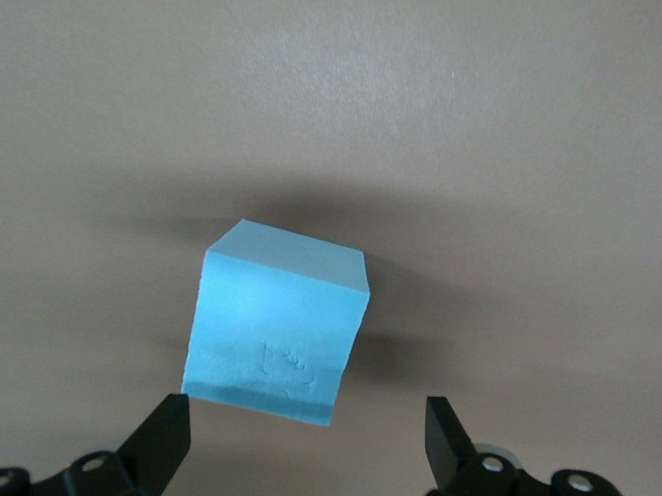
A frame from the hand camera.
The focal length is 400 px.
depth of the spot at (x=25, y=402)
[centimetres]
Estimated at 22.4 centimetres.
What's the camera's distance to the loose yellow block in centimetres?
The camera can't see the loose yellow block from here.
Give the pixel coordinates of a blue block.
(x=276, y=332)
